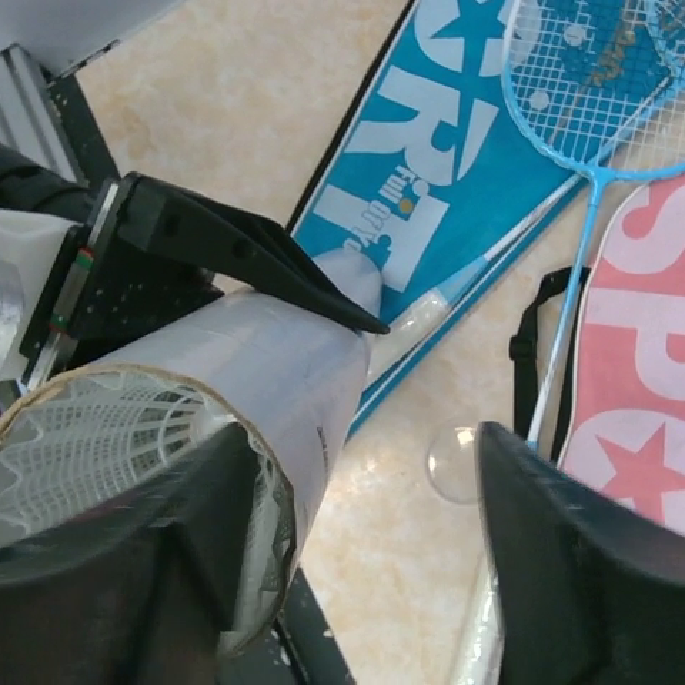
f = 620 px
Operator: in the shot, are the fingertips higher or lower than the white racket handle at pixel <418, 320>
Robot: lower
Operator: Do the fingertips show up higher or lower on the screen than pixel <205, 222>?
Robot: lower
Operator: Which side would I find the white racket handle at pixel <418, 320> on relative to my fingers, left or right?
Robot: right
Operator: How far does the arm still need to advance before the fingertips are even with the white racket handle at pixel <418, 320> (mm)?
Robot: 244 millimetres
